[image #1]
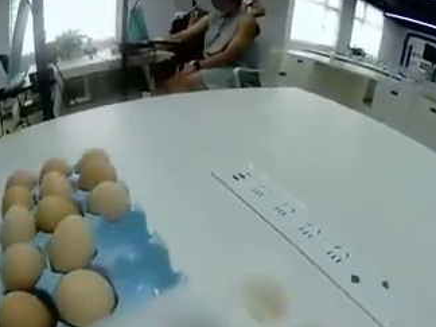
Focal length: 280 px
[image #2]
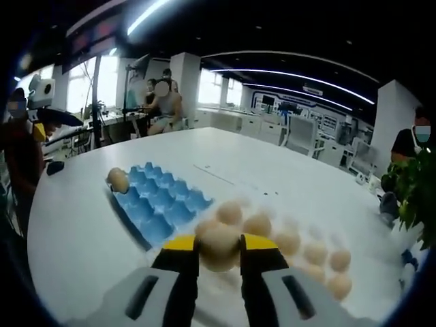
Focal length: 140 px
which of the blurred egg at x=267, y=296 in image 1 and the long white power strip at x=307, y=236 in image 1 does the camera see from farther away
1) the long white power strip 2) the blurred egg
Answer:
1
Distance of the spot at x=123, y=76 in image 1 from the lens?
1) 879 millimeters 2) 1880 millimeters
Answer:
2
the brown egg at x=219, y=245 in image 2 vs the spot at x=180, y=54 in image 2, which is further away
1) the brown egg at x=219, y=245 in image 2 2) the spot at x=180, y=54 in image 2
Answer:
2
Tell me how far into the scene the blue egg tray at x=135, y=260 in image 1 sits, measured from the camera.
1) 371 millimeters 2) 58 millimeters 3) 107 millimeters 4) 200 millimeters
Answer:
4
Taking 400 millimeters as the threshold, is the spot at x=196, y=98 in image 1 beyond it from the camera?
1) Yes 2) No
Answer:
1
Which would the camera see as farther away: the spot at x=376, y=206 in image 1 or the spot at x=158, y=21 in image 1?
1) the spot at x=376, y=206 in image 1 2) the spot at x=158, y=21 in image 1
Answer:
2
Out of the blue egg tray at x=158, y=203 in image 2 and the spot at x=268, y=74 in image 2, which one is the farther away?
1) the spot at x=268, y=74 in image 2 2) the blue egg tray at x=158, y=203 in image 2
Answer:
1
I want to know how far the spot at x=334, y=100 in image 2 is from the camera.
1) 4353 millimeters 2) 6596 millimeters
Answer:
1
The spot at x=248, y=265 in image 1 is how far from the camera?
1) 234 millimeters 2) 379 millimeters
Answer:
1
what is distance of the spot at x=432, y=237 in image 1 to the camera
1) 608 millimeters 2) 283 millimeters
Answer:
2
